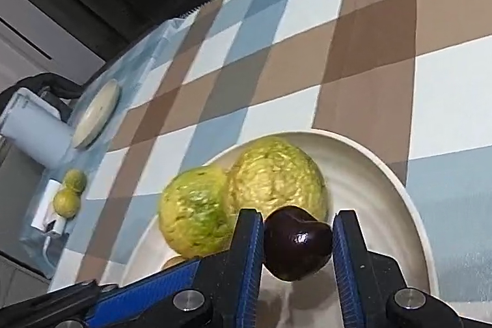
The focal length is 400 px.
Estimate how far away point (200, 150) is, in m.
0.31
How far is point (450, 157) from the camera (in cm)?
16.4
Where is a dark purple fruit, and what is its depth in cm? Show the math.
Pixel: (296, 245)
Edge pixels: (298, 207), (298, 280)
Apparent size = 280 - 207 = 73 px
True size ≈ 2.5 cm
Depth = focal length · true size / apparent size = 400 · 2.5 / 73 = 13.7 cm
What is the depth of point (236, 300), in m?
0.08
